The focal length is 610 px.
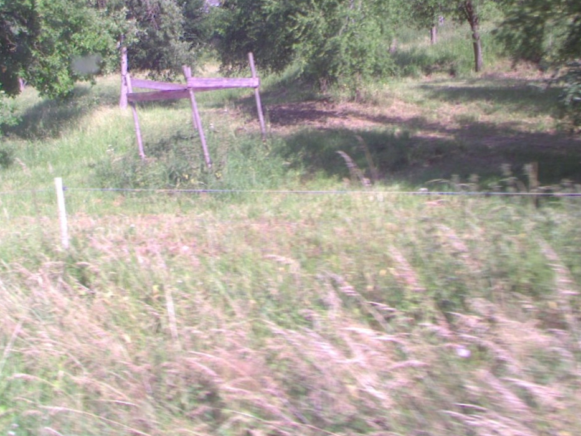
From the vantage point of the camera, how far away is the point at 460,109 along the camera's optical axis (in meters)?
15.7

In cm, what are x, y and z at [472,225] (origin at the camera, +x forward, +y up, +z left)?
(713, -8, -204)

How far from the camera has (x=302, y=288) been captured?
5.56m

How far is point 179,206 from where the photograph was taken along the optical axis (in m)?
9.13

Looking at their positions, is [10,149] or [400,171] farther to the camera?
[10,149]

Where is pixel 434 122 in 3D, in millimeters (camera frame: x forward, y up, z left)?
(14657, 2171, -3351)

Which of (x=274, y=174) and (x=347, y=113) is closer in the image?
(x=274, y=174)

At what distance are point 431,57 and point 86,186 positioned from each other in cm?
1923

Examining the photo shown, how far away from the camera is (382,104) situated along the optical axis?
16737 millimetres

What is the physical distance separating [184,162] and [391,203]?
12.6ft

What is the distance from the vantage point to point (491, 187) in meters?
9.00

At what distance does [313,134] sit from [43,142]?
23.1 feet

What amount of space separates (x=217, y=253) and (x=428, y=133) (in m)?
7.93

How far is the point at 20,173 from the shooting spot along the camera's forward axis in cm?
1325

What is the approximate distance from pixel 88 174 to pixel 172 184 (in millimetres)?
3240

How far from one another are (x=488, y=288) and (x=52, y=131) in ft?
49.7

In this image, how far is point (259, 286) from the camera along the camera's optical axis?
5.43 metres

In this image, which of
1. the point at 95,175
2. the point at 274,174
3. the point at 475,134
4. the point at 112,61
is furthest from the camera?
the point at 112,61

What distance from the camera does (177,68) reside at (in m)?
27.6

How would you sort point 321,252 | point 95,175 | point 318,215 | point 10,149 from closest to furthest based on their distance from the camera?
point 321,252
point 318,215
point 95,175
point 10,149

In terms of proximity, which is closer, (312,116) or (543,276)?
(543,276)

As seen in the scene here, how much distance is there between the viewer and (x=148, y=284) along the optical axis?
505 centimetres

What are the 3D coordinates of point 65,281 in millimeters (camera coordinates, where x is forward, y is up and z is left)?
(5360, -553, 2020)
